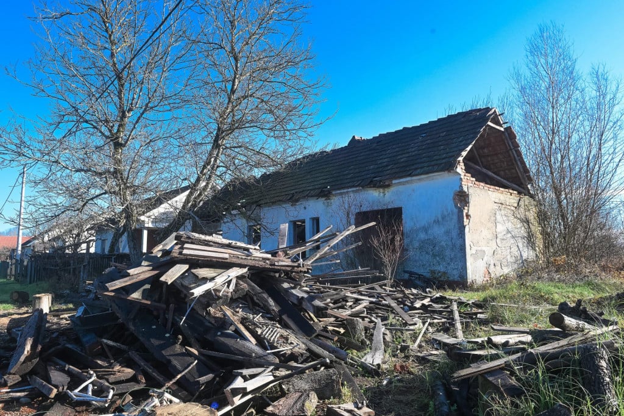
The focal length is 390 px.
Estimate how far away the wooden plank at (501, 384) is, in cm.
343.2
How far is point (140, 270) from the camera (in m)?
5.137
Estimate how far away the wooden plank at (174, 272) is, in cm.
491.4
